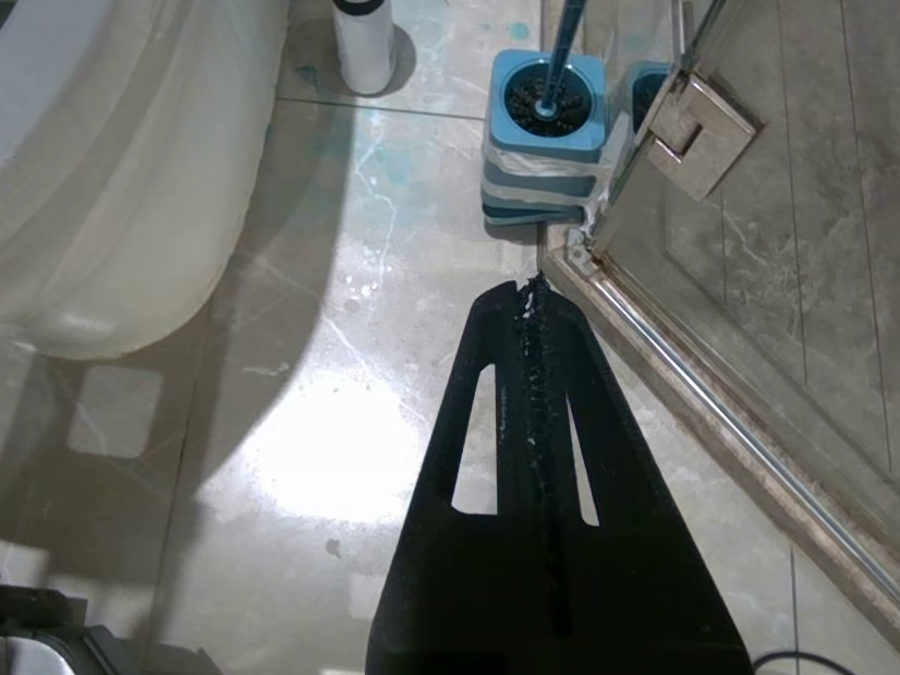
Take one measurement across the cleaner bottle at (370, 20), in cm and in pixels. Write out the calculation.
Real size ≈ 5.7 cm
Endpoints: (335, 22), (392, 19)
Apparent size = √((392 − 335)² + (22 − 19)²) = 57 px
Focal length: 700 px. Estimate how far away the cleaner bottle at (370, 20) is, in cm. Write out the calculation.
Depth = focal length × real size ÷ apparent size = 700 × 5.7 ÷ 57 = 70.0 cm
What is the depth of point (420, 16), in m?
0.851
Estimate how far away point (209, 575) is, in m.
0.638
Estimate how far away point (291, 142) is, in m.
0.785
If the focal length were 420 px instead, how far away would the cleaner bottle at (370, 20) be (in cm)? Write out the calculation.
Depth = focal length × real size ÷ apparent size = 420 × 5.7 ÷ 57 = 42.0 cm
